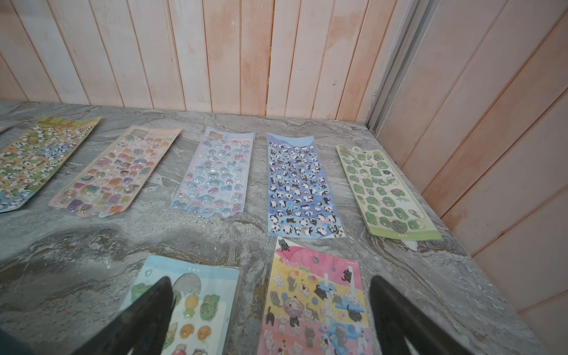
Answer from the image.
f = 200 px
**Question:** I need the approach-axis distance from the fingertips to the pink cat sheet near (317, 307).
**Answer:** About 56 millimetres

**Question:** For the pale blue frog sheet near (190, 310), give the up-or-down offset from the gripper's boresight in the wrist image.
**Answer:** Down 97 millimetres

**Question:** Tell me whether the hand should shift up or down, as the wrist camera sees it, to point at the pink cat sheet near (317, 307).
**Answer:** Down

**Question:** Depth estimate for the pale blue frog sheet near (190, 310), please.
**Answer:** About 182 millimetres

